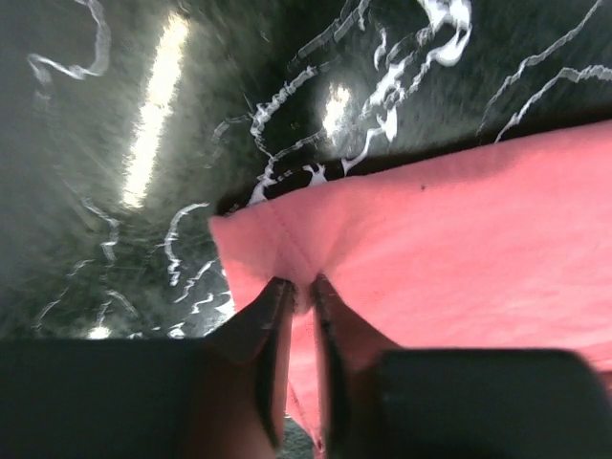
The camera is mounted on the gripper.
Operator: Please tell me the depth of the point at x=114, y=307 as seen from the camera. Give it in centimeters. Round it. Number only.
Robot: 15
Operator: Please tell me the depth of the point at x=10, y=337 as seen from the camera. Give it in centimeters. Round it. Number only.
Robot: 16
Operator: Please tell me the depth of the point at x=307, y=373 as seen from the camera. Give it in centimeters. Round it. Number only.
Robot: 18
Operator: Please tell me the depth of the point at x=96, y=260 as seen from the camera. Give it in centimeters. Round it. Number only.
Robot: 14
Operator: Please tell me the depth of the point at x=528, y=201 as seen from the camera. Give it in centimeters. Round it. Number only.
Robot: 14
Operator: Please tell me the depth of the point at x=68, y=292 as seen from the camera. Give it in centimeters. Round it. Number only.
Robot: 15
